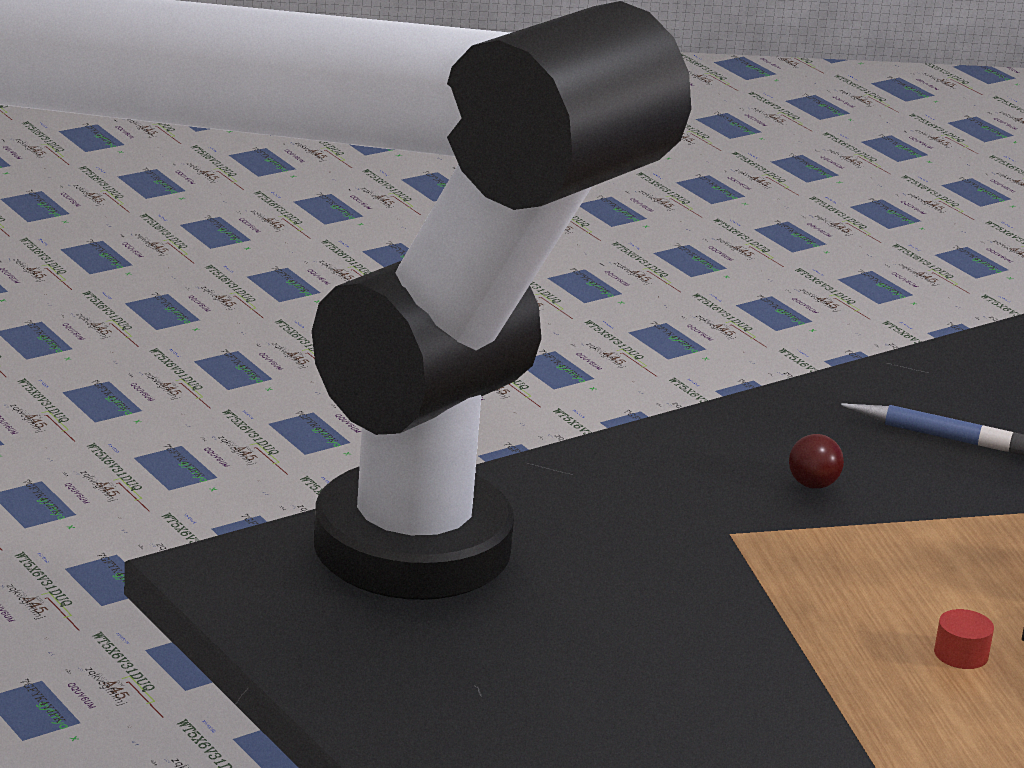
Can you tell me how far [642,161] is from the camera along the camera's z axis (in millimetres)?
1681

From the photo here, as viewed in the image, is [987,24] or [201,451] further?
[987,24]

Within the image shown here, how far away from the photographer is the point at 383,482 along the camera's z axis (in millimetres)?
1829

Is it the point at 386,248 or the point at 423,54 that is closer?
the point at 423,54

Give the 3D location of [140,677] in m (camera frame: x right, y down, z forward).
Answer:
(-0.383, 0.303, 2.869)

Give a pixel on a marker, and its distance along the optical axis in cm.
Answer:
(943,427), 208.4 cm

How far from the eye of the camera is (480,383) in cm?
179.7

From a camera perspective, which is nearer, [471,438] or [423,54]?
[423,54]

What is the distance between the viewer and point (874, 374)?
7.145ft

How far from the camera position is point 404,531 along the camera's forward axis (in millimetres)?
1839

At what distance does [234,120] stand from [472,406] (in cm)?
24.9

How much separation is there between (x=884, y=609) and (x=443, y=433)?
0.324 metres

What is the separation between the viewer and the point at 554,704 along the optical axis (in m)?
1.739

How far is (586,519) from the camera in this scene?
1.945m

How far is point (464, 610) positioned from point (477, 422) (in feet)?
0.406

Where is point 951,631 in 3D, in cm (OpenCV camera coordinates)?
(28.5, 16.1, 180.5)

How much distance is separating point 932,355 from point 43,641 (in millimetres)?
1120

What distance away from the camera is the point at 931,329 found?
374.3 centimetres
